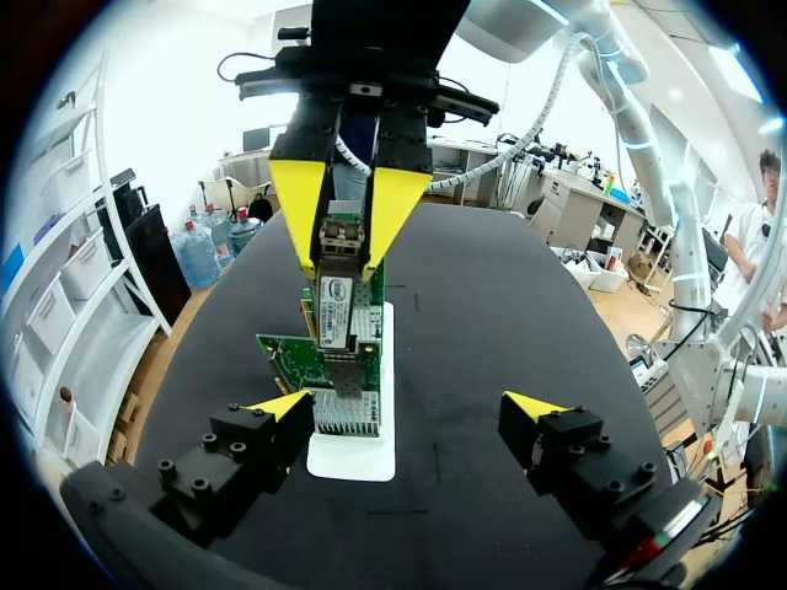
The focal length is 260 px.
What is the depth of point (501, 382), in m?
0.28
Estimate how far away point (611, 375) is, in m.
0.28
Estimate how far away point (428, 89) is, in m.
0.11
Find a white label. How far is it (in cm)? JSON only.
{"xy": [335, 289], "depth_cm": 9.9}
